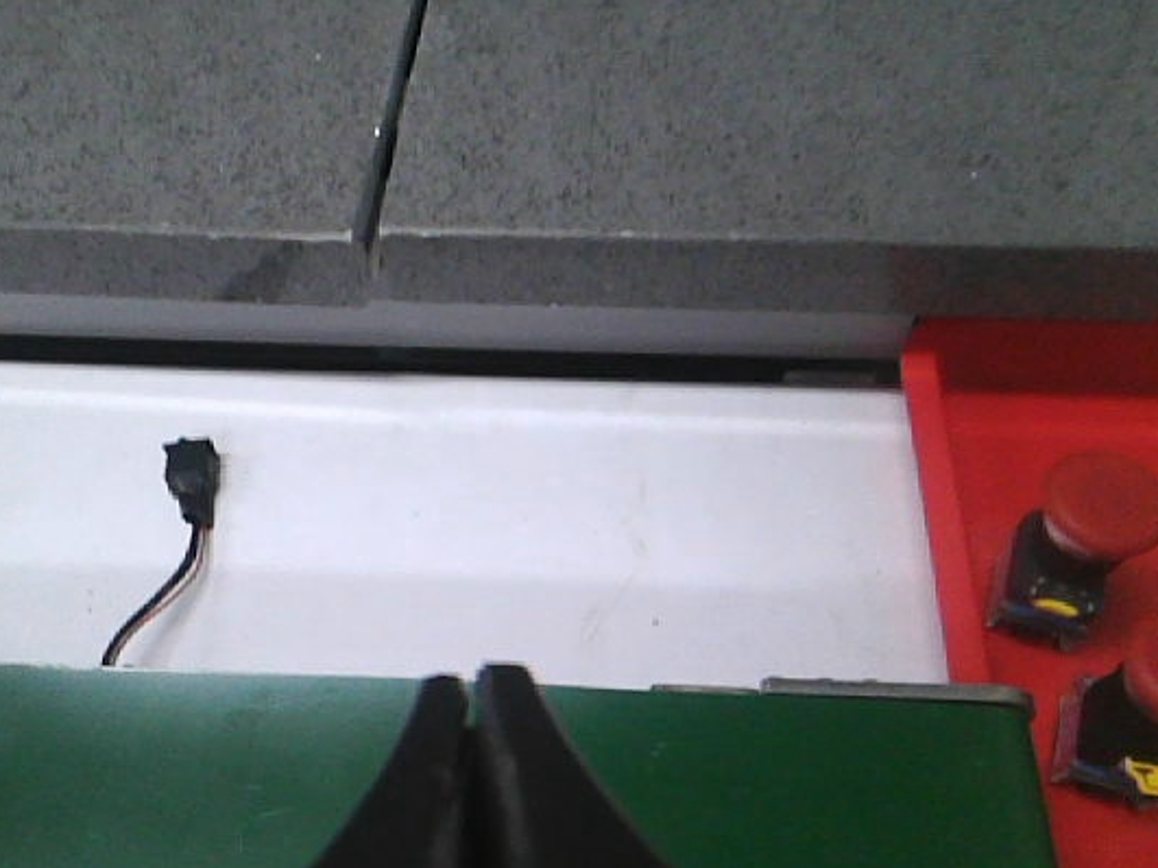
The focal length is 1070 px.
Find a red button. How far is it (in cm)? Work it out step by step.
Position in the image: (1108, 502)
Opposite edges: (1107, 452), (1107, 561)
Apparent span = 561 - 452 = 109 px
Actual span: about 3.7 cm
Distance = focal length * actual span / apparent span = 1070 * 3.7 / 109 = 36.3 cm
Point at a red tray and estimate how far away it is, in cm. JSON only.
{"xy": [1006, 398], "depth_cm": 45.6}
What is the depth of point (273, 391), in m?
0.49
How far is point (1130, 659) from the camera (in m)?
0.31
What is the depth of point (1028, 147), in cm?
41.1
